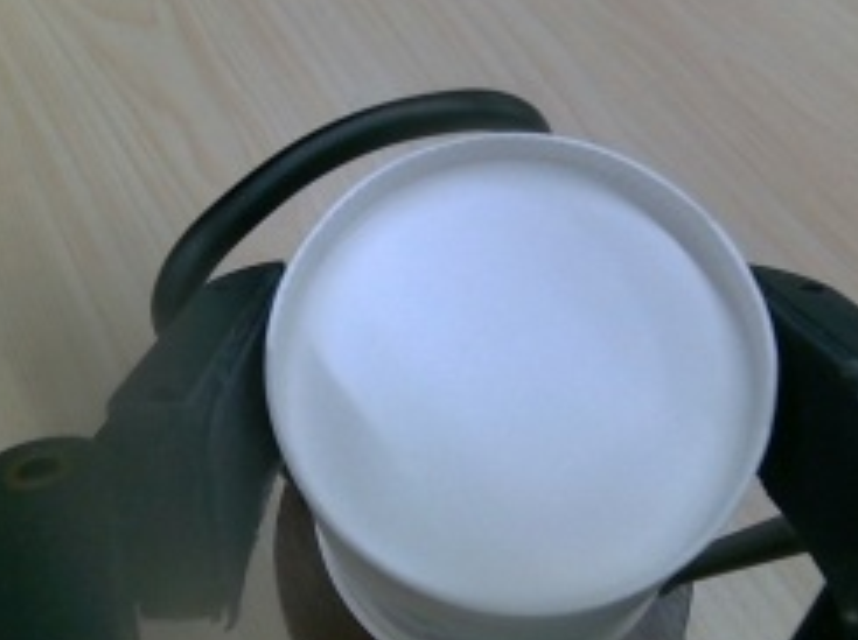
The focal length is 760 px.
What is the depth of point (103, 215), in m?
0.26
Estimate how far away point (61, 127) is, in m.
0.28
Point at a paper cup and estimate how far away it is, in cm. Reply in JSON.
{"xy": [520, 351], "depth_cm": 8.1}
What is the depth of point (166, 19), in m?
0.30
